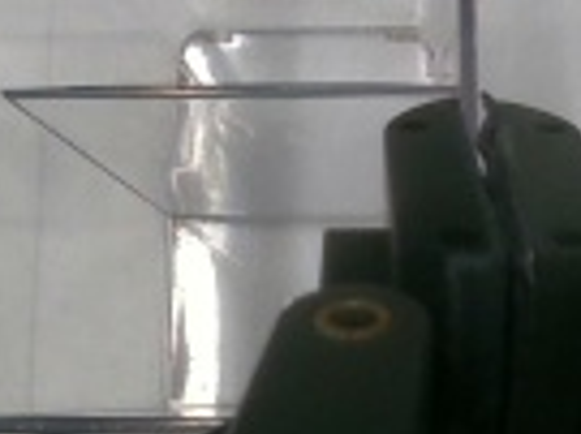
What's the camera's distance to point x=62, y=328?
0.200 m

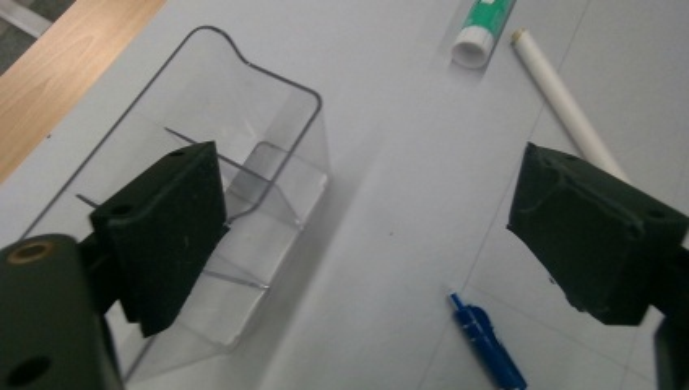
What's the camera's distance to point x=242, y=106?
0.249 m

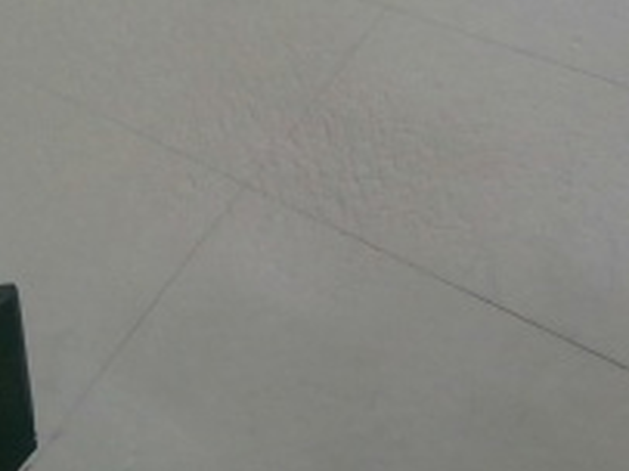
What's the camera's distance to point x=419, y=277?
0.195 m

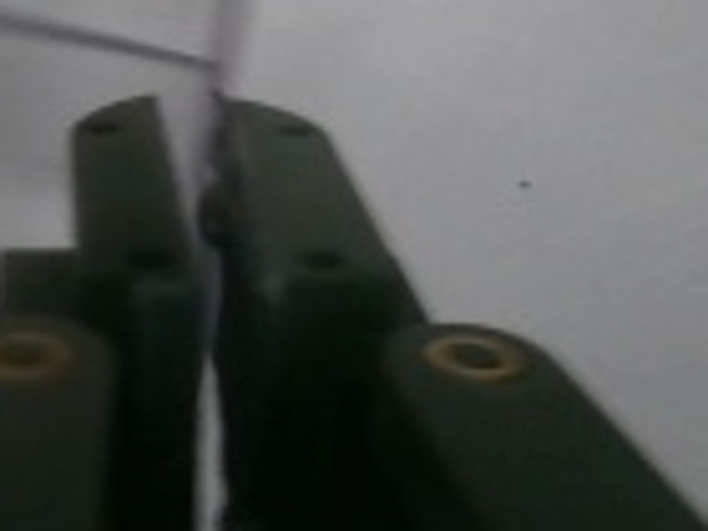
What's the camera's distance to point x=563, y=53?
0.198 m

